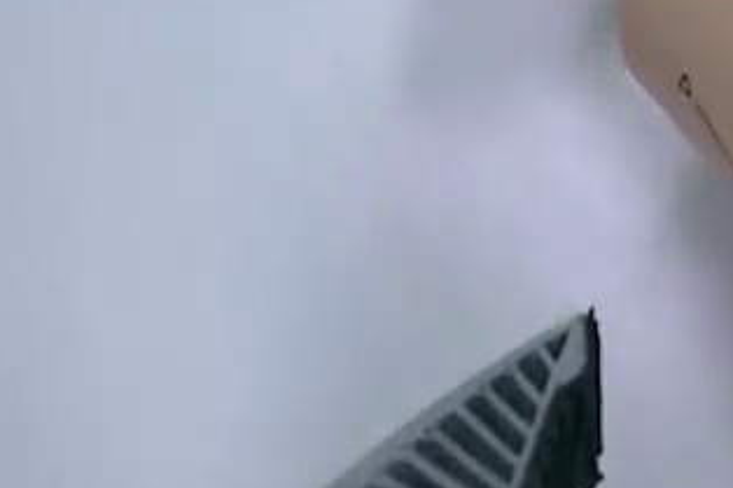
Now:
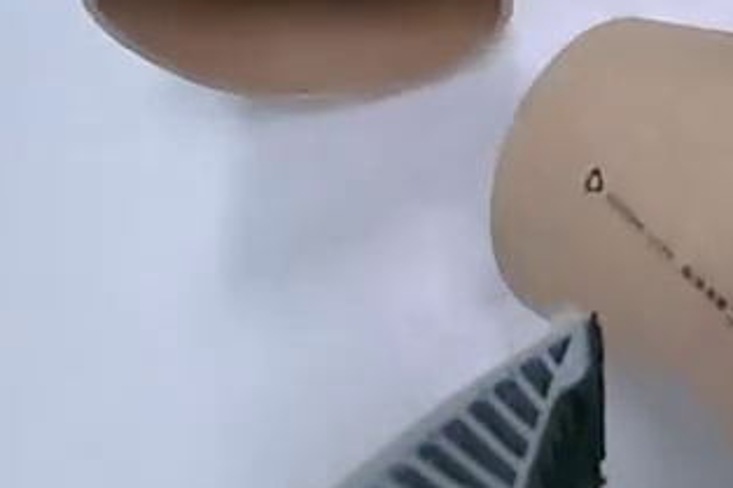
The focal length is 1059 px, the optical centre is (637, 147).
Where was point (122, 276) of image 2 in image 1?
[298, 92]
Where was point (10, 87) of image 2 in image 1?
out of view
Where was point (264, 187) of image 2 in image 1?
[444, 13]
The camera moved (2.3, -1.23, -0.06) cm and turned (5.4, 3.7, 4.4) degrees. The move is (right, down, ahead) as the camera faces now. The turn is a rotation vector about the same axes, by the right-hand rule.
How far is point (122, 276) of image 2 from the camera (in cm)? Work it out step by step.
In image 1: (298, 92)
Lens distortion: small
Corrected for the turn = (298, 92) rotated by (-5.4, -3.7, -4.4) degrees = (221, 221)
Parallax in x = 221 − 122 = 99 px
Pixels from centre = 221 − 637 = -416 px
Depth = (focal length × move right − pixels from centre × move ahead) / parallax = (1059 × 2.3 − (-416) × (-0.06)) / 99 = (2435.7 − 24.96) / 99 = 2410.74 / 99 = 24.4 cm
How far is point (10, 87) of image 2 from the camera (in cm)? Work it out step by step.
In image 1: out of view, so can't triangulate
Depth by eye ≈ 26.2 cm
